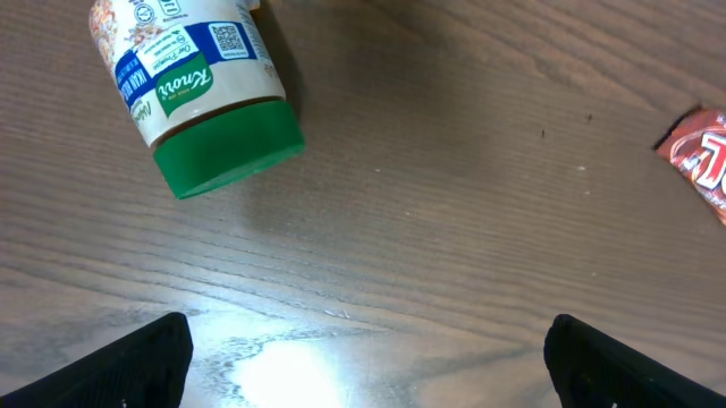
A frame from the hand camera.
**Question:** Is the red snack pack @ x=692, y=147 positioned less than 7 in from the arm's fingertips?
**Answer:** nope

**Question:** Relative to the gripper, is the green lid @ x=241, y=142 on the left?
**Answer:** yep

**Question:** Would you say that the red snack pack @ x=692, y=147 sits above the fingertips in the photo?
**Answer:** yep

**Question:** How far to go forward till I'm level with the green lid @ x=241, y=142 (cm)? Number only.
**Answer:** 7.7

